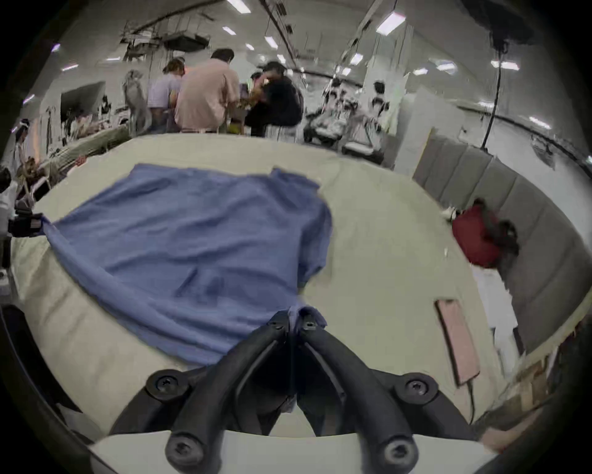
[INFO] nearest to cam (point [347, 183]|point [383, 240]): point [383, 240]
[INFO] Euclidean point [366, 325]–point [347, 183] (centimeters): 41.2
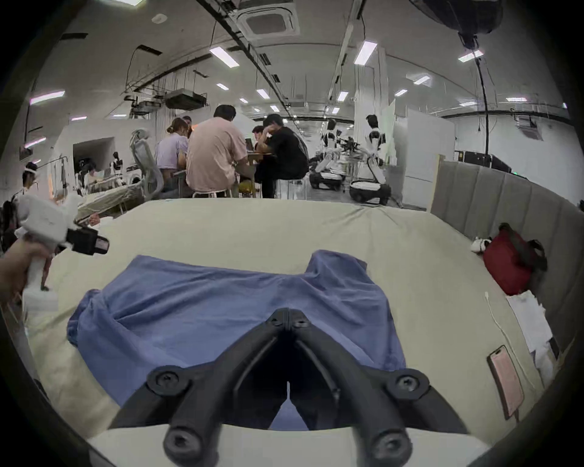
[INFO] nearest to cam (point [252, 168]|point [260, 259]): point [260, 259]
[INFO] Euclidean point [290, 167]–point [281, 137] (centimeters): 33.7
